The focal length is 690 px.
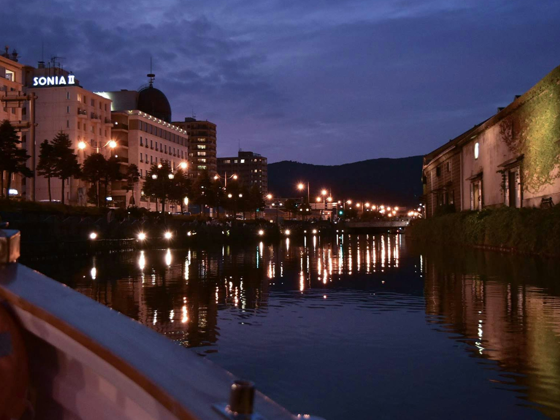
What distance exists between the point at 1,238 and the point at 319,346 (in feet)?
19.0

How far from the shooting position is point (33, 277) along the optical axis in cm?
298

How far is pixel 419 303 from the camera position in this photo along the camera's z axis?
12545 mm

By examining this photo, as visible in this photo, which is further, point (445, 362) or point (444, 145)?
point (444, 145)

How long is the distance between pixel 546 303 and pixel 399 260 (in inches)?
615

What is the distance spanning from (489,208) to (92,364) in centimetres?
3787

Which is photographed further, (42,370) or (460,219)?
(460,219)

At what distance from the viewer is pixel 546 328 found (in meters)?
9.37

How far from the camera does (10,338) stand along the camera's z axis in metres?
2.59

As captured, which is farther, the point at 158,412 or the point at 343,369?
the point at 343,369

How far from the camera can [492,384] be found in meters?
6.30

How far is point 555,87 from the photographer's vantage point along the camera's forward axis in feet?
99.3

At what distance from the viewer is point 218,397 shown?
2581 millimetres

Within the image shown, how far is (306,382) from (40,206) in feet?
126

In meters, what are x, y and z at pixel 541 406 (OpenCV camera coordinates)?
(2.10, 1.58, 5.51)

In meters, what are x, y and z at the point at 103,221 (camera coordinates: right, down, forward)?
(-9.64, 0.65, 37.56)

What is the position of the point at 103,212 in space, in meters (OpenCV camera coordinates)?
(-13.11, 0.21, 51.04)

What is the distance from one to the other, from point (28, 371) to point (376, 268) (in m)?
20.5

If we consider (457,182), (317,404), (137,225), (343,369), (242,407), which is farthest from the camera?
(457,182)

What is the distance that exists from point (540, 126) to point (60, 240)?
74.0ft

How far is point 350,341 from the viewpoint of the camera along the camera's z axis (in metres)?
8.59

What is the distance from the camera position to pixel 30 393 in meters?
2.90

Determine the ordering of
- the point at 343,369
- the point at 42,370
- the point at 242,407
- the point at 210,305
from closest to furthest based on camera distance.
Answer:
the point at 242,407, the point at 42,370, the point at 343,369, the point at 210,305
